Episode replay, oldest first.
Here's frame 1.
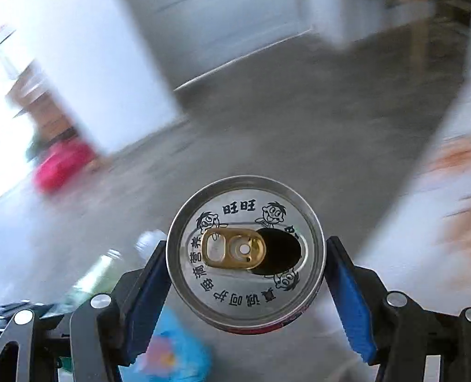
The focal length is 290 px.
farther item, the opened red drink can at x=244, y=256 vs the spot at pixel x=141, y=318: the opened red drink can at x=244, y=256
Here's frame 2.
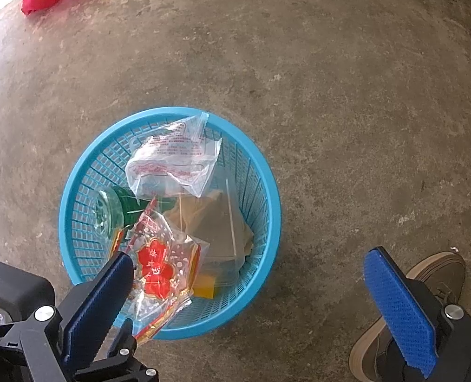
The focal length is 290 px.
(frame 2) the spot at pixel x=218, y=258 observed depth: 354 mm
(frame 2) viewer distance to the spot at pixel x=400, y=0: 639 mm
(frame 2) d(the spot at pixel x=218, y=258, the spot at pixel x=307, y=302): 214 mm
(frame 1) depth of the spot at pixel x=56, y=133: 1394 mm
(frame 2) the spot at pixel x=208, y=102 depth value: 582 mm
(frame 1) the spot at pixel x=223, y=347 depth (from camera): 650 mm
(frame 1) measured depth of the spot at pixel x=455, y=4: 1068 mm
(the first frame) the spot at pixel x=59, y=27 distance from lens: 802 mm
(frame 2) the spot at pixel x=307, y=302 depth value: 465 mm
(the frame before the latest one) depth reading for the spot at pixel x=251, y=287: 102 mm
